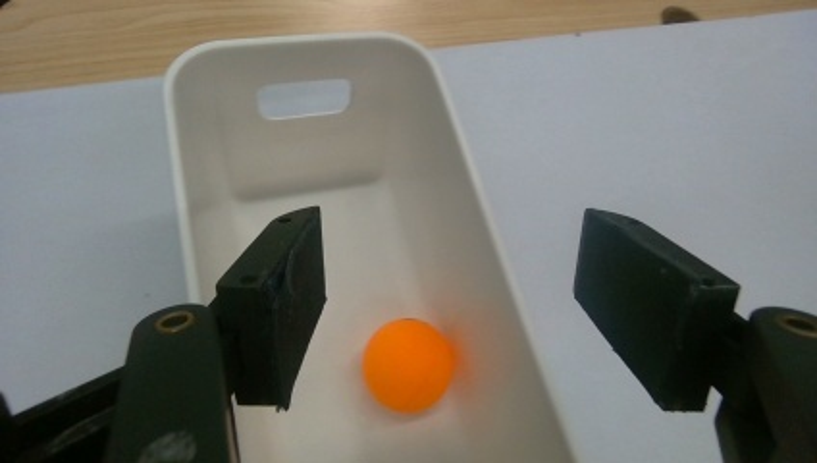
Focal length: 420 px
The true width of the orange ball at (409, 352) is four centimetres.
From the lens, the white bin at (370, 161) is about twenty-three centimetres away.
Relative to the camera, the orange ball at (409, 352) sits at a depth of twenty centimetres.
